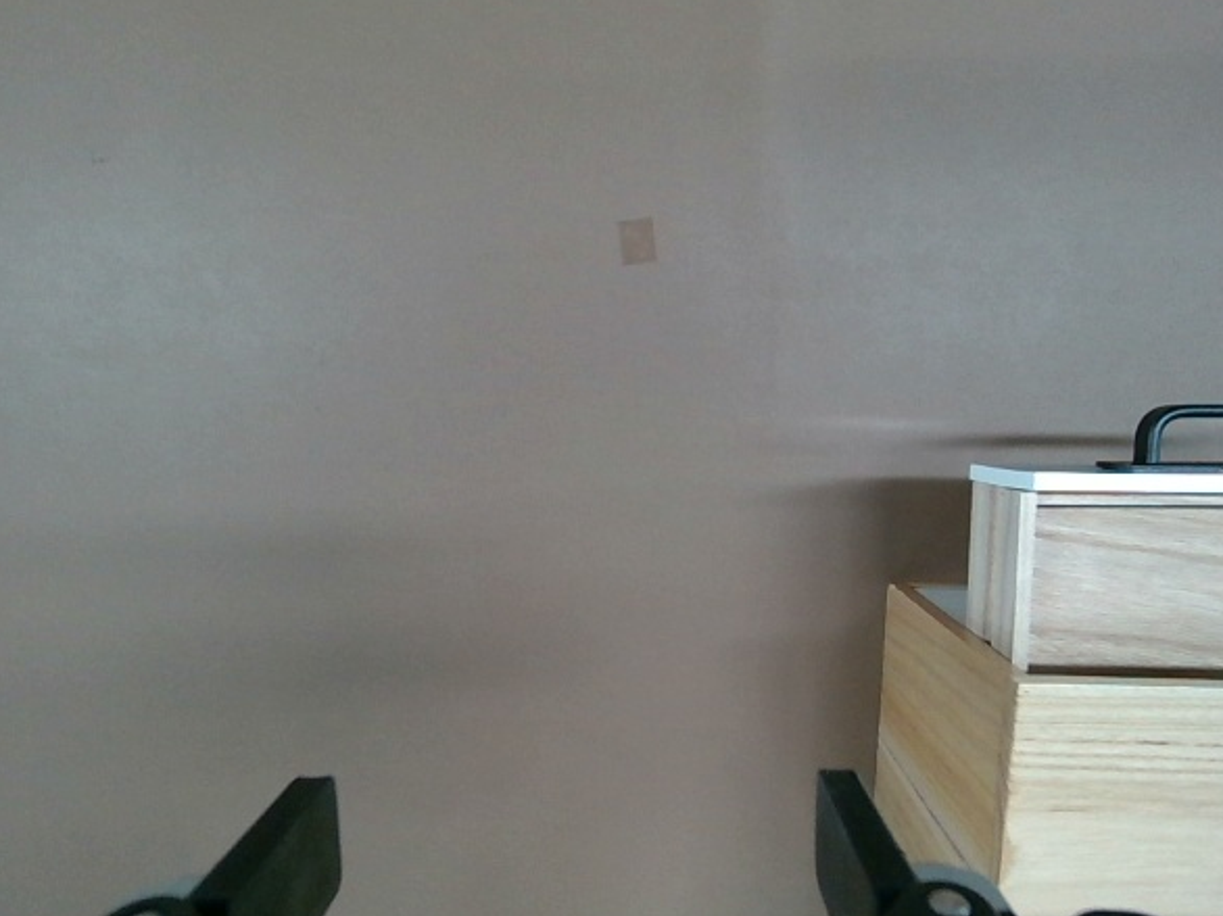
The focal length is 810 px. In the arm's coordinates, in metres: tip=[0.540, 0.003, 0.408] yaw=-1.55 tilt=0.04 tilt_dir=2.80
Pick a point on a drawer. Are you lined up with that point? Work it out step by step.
Drawer: at (1140, 579)
Spot straight below the gripper: (627, 493)
Gap right in the image ≈ 0.268 m
Gap up in the image ≈ -0.026 m
Image right, in the arm's axes = (cos(yaw), sin(yaw)) = (cos(-1.55), sin(-1.55)) = (0.021, -1.000)
Image up, in the arm's axes = (-sin(yaw), cos(yaw)) = (1.000, 0.021)
Move = gap right × image right + gap up × image up = 0.268 × (0.021, -1.000) + (-0.026) × (1.000, 0.021) = (-0.020, -0.269) m
Goal = tip + move = (0.540, 0.003) + (-0.020, -0.269) = (0.520, -0.266) m
Distance to move = √((-0.020)² + (-0.269)²) = 0.270 m
Lined up (within 0.02 m)? 0.270 ≥ 0.02, so no
